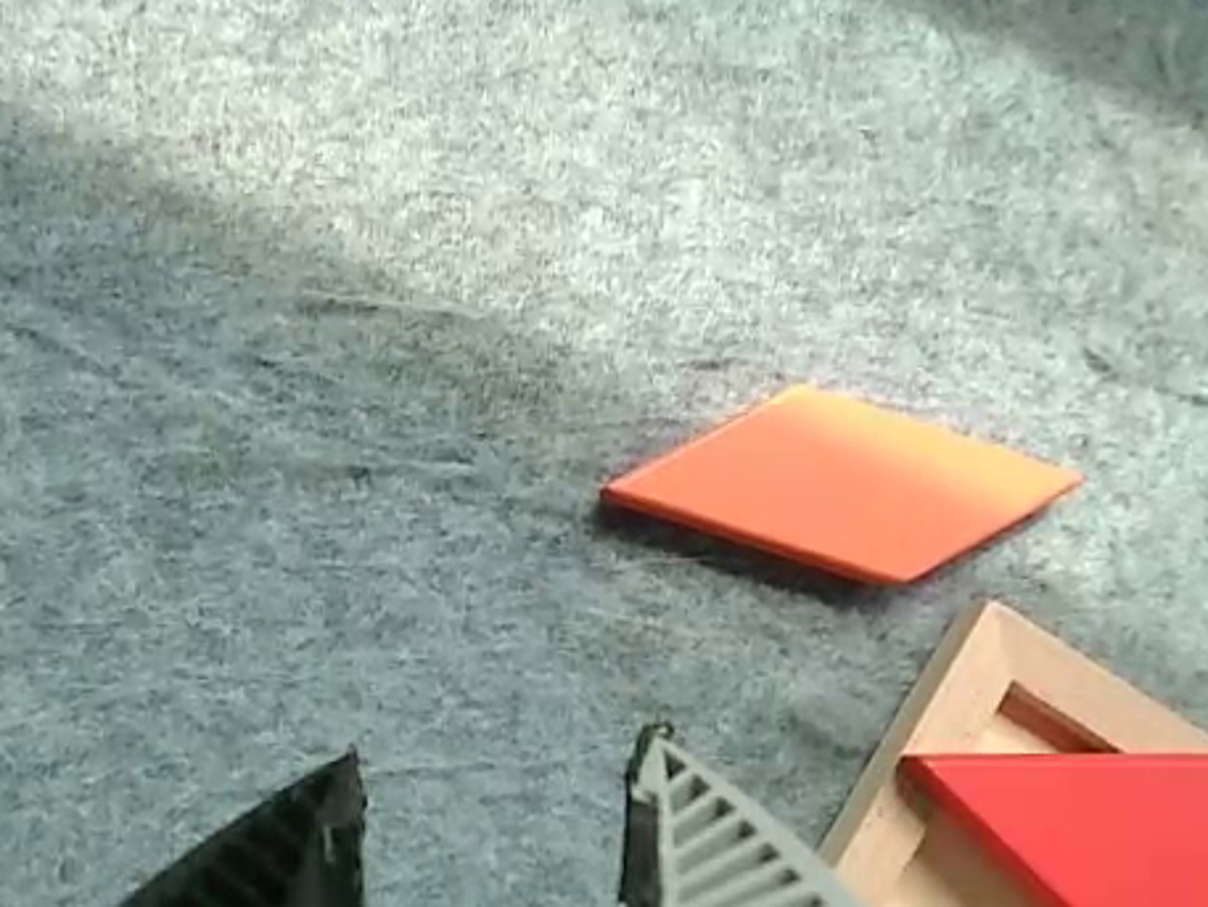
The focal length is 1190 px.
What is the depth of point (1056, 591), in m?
0.19
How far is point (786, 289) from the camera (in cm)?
19.2
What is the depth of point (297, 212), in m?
0.19
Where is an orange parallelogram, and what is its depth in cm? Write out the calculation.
Position in the image: (841, 482)
Edges: (816, 567), (867, 402)
Apparent span = sqrt((867 - 816)^2 + (567 - 402)^2) = 173 px
Real span ≈ 2.6 cm
Distance = focal length * real span / apparent span = 1190 * 2.6 / 173 = 17.9 cm
